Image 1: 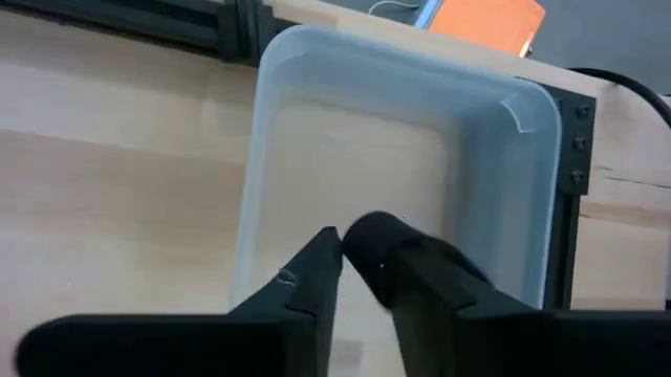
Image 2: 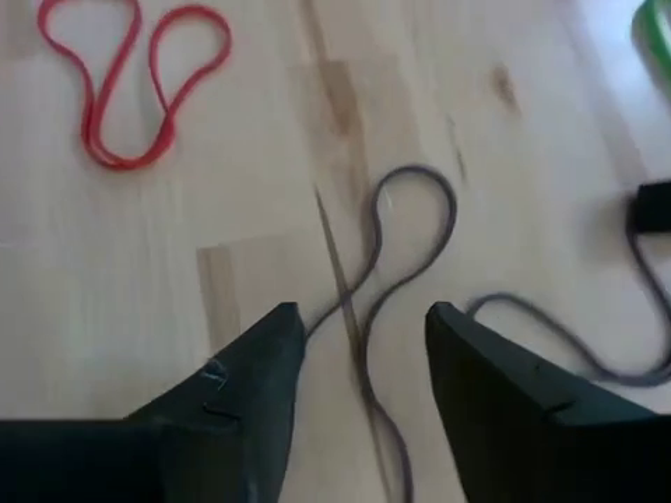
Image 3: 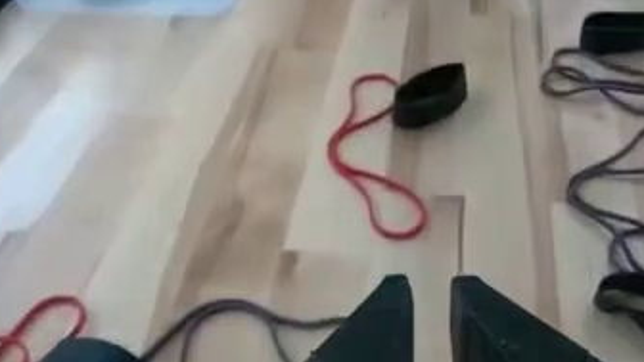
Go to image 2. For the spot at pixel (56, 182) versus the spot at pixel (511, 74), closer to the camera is the spot at pixel (56, 182).
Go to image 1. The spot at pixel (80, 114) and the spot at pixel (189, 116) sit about 5 centimeters from each other.
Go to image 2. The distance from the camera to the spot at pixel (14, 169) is 15 centimeters.
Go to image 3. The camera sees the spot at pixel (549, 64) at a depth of 39 centimeters.
